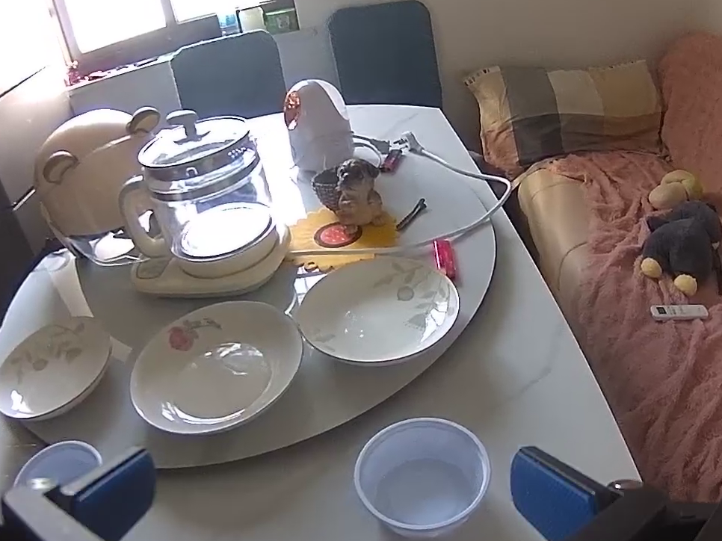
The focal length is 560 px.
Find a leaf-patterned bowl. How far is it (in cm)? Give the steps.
Pixel: (381, 311)
Opposite edges: (302, 333), (456, 290)
Size in the image = sqrt((456 - 302)^2 + (333 - 290)^2) = 160 px
Real size ≈ 18.6 cm
Distance from the camera = focal length * real size / size in the image = 560 * 18.6 / 160 = 65.1 cm
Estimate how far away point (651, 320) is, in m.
1.09
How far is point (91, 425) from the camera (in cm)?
60.4
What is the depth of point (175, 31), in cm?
180.6
